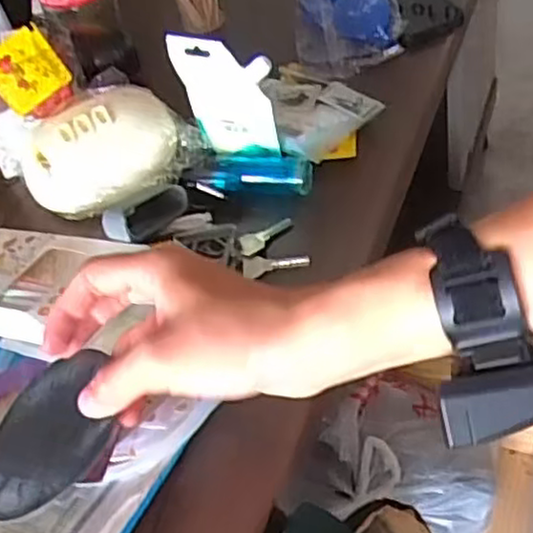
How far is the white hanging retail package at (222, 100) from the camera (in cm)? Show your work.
Edge pixels: (220, 41), (220, 152)
True size ≈ 9.0 cm
Apparent size = 152 - 41 = 111 px
Focal length ≈ 720 px
Depth = focal length · true size / apparent size = 720 · 9.0 / 111 = 58.4 cm
